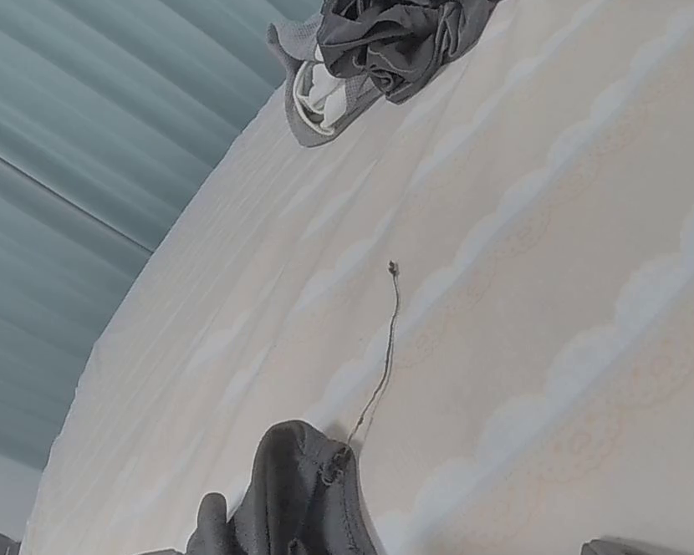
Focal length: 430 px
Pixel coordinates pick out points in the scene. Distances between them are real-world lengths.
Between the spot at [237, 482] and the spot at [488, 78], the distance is 27.3 cm.
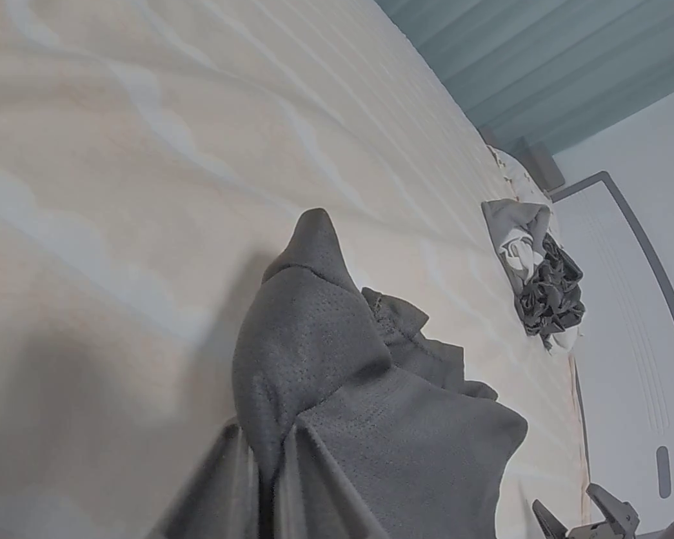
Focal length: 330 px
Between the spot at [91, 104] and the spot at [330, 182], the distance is 14.9 cm.
